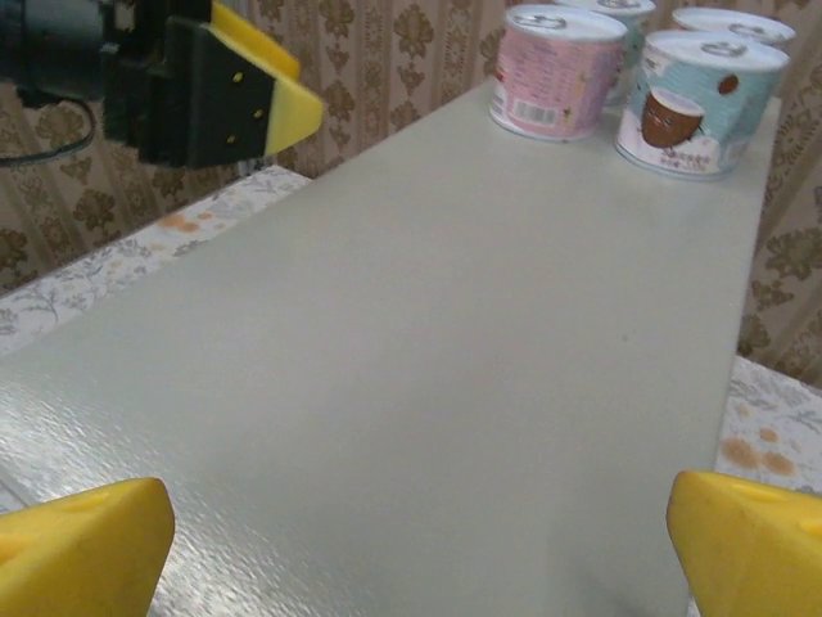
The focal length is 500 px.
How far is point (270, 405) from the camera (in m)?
0.15
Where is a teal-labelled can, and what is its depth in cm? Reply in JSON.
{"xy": [703, 89], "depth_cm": 26.4}
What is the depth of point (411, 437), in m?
0.15
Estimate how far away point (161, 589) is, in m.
0.12
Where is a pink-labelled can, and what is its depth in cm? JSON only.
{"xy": [560, 52], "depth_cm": 28.8}
